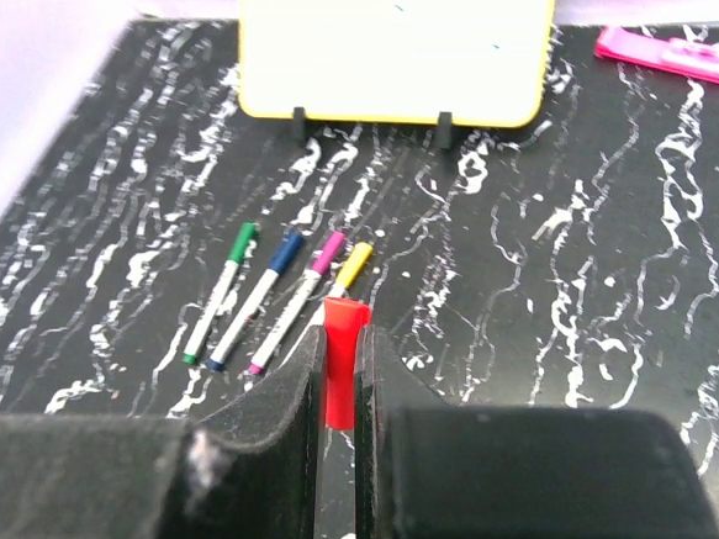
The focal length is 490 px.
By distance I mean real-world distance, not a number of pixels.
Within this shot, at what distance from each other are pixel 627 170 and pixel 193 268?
0.398 m

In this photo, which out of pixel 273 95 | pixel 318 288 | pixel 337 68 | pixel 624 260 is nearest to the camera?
pixel 624 260

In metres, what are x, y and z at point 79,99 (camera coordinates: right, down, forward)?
(-0.385, -0.234, 0.677)

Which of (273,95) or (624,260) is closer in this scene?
(624,260)

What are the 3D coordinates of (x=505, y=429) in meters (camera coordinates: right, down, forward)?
(0.010, 0.011, 0.033)

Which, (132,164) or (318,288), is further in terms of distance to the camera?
(132,164)

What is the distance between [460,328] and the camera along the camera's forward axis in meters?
0.370

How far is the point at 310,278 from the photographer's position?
422mm

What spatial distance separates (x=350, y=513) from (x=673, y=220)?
0.320 metres

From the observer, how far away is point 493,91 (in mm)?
405

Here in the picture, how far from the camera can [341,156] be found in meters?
0.482

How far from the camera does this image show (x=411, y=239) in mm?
417

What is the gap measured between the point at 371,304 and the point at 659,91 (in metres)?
0.301

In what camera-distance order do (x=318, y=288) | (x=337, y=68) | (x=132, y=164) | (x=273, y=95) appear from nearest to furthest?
(x=318, y=288), (x=337, y=68), (x=273, y=95), (x=132, y=164)

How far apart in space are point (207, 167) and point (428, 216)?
26.2 cm

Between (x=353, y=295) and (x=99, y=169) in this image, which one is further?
(x=99, y=169)

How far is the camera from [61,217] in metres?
0.581

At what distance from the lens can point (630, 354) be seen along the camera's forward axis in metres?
0.324

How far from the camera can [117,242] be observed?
532mm

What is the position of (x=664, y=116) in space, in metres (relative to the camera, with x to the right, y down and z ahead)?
(0.250, -0.126, 0.390)

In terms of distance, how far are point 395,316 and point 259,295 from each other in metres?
0.126

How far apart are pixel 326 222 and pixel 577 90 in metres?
0.255

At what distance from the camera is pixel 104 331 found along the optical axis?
0.484 metres
